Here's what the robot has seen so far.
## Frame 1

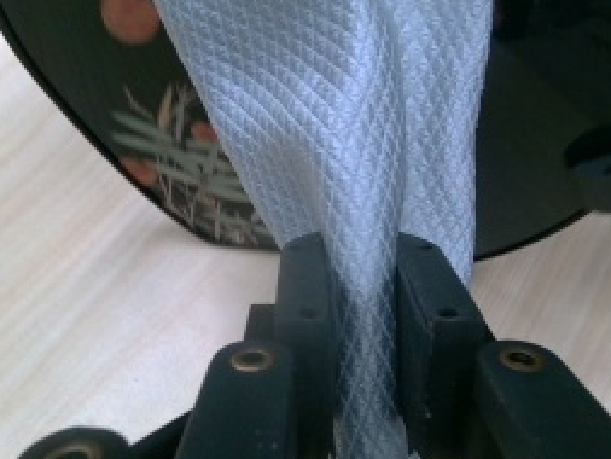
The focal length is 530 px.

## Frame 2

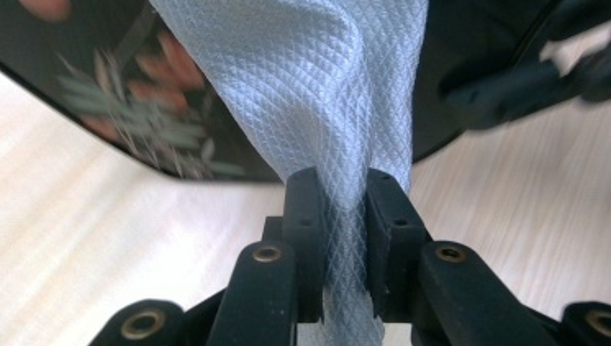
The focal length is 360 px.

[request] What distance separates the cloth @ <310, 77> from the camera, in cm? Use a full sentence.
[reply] The distance between the lens and the cloth @ <310, 77> is 8.8cm.
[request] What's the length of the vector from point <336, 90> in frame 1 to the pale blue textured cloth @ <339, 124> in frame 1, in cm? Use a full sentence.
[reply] The distance separating point <336, 90> in frame 1 and the pale blue textured cloth @ <339, 124> in frame 1 is roughly 0.6cm.
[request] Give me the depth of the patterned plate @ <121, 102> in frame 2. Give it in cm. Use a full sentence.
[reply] Relative to the camera, the patterned plate @ <121, 102> in frame 2 sits at a depth of 13.4cm.
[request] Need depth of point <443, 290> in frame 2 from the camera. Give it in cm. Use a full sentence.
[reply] Along the camera's viewing axis, point <443, 290> in frame 2 is 5.6cm out.
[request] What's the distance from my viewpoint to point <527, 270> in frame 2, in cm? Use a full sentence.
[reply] Point <527, 270> in frame 2 lies at roughly 20.7cm from the camera.
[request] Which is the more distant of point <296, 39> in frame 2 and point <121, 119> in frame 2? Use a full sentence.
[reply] Checking point <296, 39> in frame 2 against point <121, 119> in frame 2, the farther from the camera turns out to be point <121, 119> in frame 2.
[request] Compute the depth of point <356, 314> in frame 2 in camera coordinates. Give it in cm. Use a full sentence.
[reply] The photo places point <356, 314> in frame 2 at a depth of 8.7cm.
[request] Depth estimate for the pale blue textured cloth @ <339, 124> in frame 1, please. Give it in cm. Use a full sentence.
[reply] As far as I can tell, the pale blue textured cloth @ <339, 124> in frame 1 is 8.7cm from the camera.
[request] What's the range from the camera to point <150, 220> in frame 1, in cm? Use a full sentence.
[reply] Measured from the camera, point <150, 220> in frame 1 is 23.5cm away.
